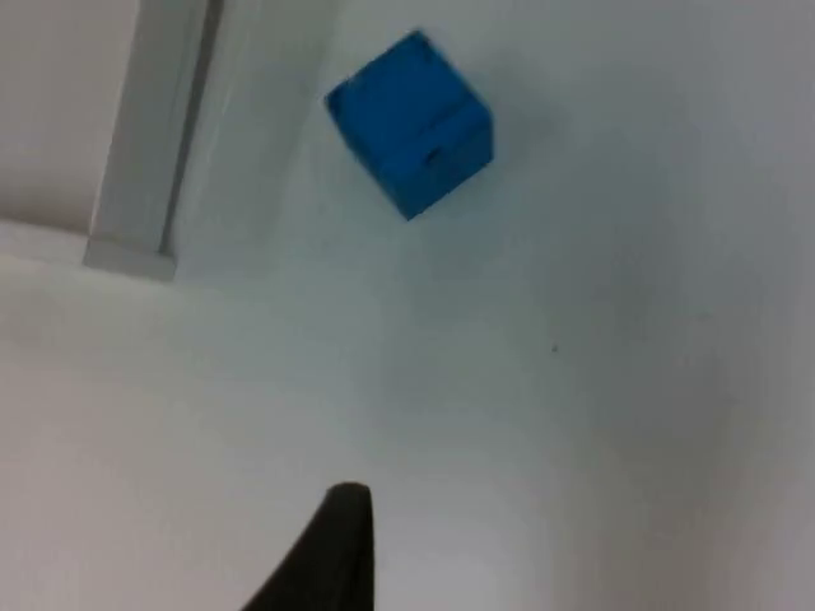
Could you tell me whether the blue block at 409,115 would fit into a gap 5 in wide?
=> Yes
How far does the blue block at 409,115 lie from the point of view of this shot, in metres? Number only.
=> 0.304
